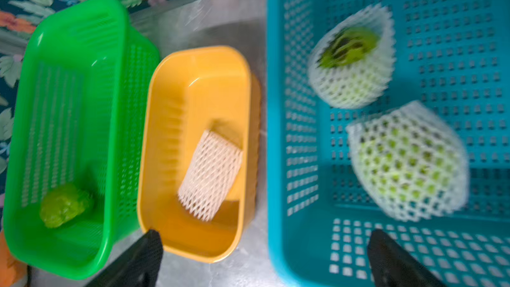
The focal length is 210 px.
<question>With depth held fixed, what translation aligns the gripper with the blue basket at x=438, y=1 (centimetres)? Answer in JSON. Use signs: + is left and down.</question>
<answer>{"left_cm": -20, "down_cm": -9}</answer>
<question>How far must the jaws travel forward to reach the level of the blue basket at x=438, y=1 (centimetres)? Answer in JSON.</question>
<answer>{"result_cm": 21}</answer>
